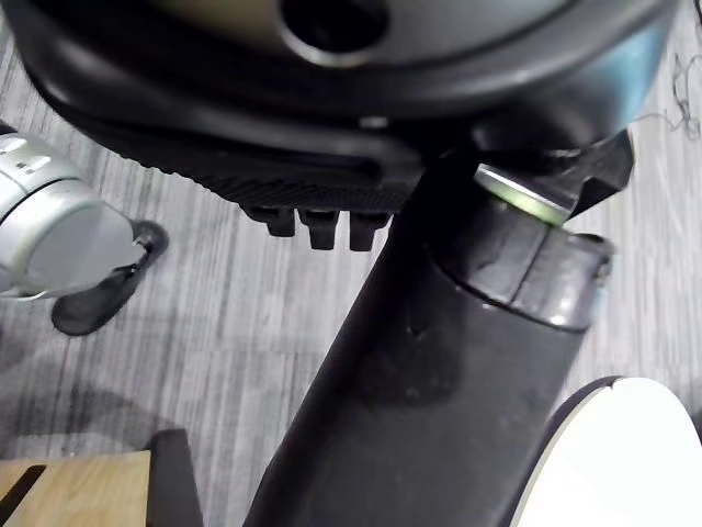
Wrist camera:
distance camera the grey floor at <219, 318>
Answer in cm. Number only.
59.8

What distance is there between the grey floor at <219, 318> and the spot at pixel <212, 290>? Answer in cm. Number only.
5.4

Tell me how far into the scene the spot at pixel <294, 181> sits, measured from the camera. Answer in cm. Number only.
7.1

Give the 3D distance separating the spot at pixel <241, 434> and the spot at pixel <32, 443>. Answer in cm. Number only.
30.9

How far away does the spot at pixel <432, 393> sit from the point where this was shot? Answer in cm. Number only.
5.3

What's the camera depth reading for the spot at pixel <32, 443>? Answer in cm. Number only.
49.6

Need depth of the spot at pixel <241, 434> from the camera. Answer in cm. Number only.
60.0

